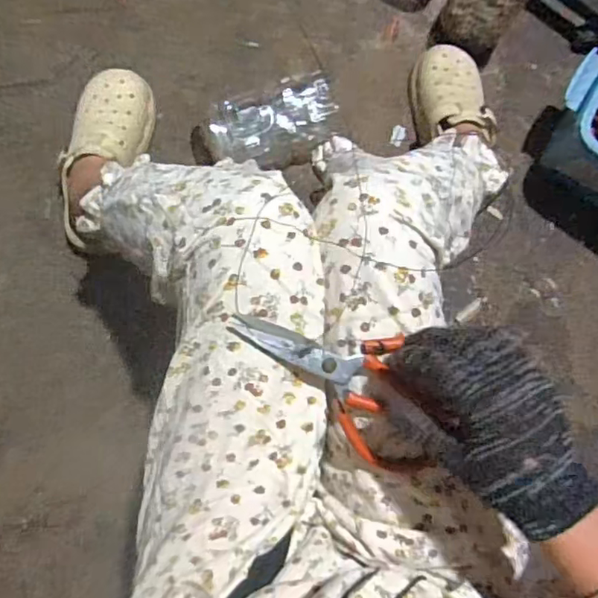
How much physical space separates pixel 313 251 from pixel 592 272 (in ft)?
1.921

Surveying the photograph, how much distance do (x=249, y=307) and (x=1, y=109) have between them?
630 mm

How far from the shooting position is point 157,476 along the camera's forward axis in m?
0.491

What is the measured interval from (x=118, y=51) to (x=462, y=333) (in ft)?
2.291

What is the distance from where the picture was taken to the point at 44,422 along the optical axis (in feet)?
2.813

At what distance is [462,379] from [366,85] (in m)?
0.658

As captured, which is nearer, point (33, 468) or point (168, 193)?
point (168, 193)

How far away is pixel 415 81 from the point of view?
874mm

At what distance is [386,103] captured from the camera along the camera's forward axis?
2.959ft

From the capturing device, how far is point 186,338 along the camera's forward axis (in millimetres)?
469

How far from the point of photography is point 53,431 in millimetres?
860

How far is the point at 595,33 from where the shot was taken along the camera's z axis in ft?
2.855

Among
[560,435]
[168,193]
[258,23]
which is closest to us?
[560,435]

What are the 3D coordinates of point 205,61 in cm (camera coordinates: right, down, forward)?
(-13.9, -34.9, 87.7)

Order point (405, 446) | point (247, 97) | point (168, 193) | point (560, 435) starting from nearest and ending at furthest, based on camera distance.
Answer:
point (560, 435) < point (405, 446) < point (168, 193) < point (247, 97)

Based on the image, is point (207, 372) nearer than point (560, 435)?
No

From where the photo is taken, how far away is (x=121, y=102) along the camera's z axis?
31.87 inches

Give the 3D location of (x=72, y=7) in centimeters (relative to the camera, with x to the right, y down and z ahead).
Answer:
(-32.0, -40.8, 83.9)

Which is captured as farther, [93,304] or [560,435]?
[93,304]

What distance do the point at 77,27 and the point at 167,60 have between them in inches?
5.07

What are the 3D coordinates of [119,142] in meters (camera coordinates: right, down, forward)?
(-0.242, -0.208, 0.786)

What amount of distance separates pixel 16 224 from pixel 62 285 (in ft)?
0.356

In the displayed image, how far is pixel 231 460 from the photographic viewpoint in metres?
0.445
